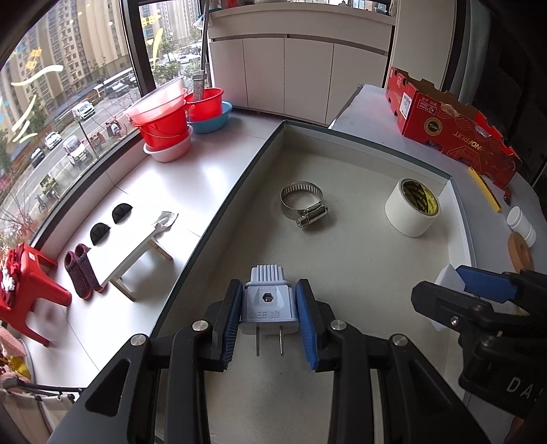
> So how far away from us is the point at column 192, row 292 in this picture, in m?
0.117 m
> Report the point-to-point distance between the point at column 222, row 320 and the point at column 306, row 388. Measure in m.
0.072 m
> What's the distance to the point at column 263, row 394 from the camera position, in m?
0.098 m
> For this image, determine the depth of the point at column 146, row 127. Measure in m.
0.872 m
> If I'm looking through this camera, how far away is the point at column 299, row 97, in m?
1.074 m
